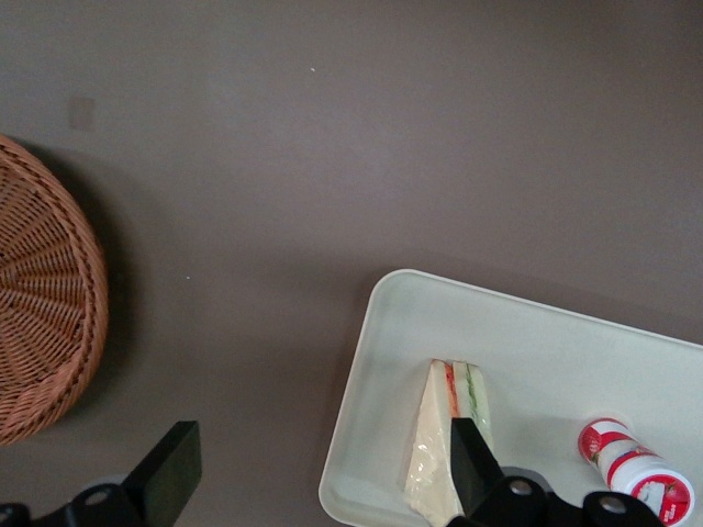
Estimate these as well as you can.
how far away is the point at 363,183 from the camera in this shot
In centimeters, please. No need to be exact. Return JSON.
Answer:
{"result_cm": 39}
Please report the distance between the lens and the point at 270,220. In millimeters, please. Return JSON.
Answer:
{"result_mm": 394}
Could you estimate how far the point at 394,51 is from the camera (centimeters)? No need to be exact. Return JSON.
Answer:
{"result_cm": 37}
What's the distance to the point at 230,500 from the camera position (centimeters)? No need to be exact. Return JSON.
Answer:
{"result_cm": 44}
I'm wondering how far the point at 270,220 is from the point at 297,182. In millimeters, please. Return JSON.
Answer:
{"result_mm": 42}
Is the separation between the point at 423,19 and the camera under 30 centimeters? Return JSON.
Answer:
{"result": false}
